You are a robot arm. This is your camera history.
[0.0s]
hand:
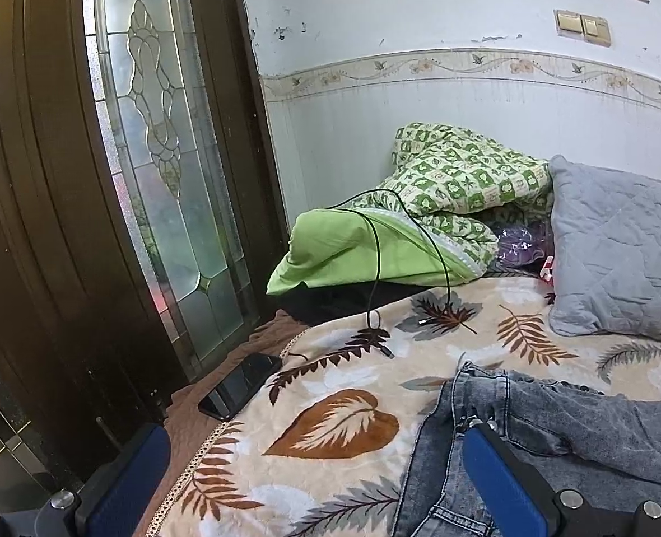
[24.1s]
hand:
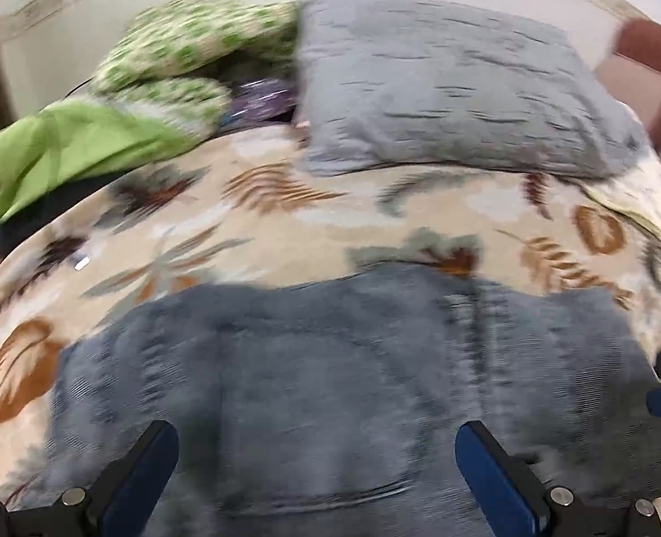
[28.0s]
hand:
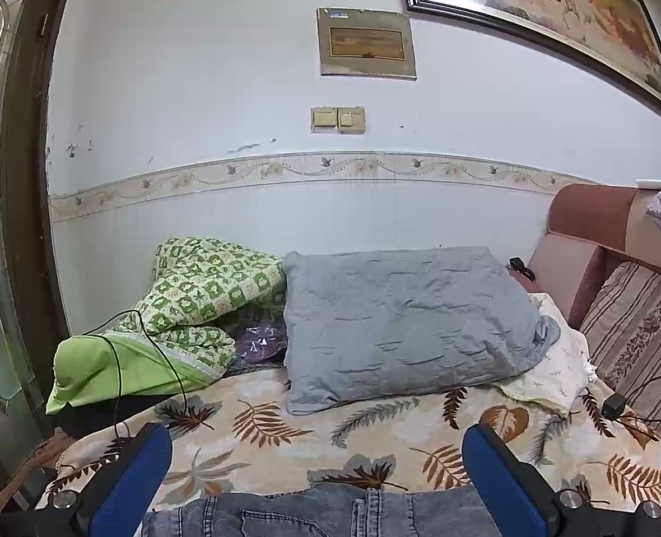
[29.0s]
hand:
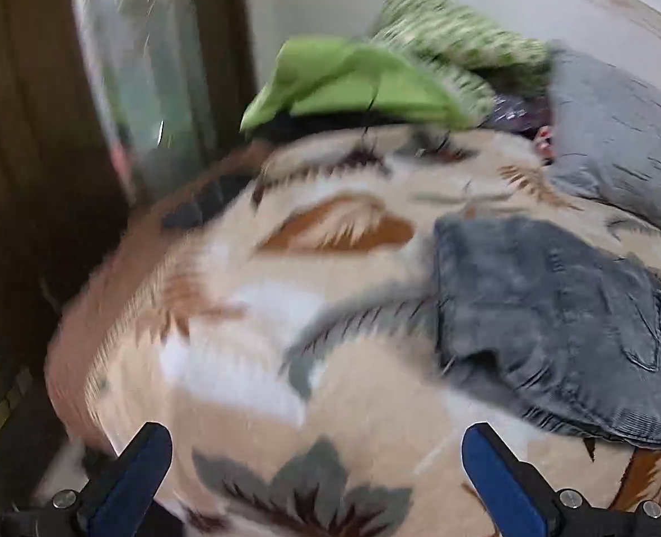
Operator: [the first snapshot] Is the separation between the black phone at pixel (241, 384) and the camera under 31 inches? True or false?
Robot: true
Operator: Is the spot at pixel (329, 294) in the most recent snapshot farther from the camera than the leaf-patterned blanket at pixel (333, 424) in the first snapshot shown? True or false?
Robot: false
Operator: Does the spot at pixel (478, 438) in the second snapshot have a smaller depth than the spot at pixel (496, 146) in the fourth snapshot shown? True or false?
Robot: true
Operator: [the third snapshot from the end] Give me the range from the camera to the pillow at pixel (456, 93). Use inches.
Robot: around 17.3 inches
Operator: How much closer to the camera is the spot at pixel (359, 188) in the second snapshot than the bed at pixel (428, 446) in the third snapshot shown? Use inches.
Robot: 4.1 inches
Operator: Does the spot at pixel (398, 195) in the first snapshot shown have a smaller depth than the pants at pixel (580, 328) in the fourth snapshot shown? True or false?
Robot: false
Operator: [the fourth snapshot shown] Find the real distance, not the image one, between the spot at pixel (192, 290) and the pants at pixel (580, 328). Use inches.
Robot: around 12.0 inches
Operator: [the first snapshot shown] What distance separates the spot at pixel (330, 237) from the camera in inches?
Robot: around 24.5 inches
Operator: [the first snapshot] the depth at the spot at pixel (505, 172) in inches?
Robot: around 25.6 inches
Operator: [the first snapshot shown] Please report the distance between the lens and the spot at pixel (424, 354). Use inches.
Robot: around 20.6 inches
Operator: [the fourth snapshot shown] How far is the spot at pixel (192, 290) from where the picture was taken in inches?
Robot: around 11.2 inches
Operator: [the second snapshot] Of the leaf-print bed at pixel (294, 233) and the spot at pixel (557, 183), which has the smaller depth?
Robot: the leaf-print bed at pixel (294, 233)
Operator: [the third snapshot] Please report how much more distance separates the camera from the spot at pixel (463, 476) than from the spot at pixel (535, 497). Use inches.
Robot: around 15.8 inches
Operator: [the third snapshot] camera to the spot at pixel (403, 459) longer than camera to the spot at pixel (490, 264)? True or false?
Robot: false
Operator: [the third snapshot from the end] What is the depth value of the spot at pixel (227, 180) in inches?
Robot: around 17.9 inches
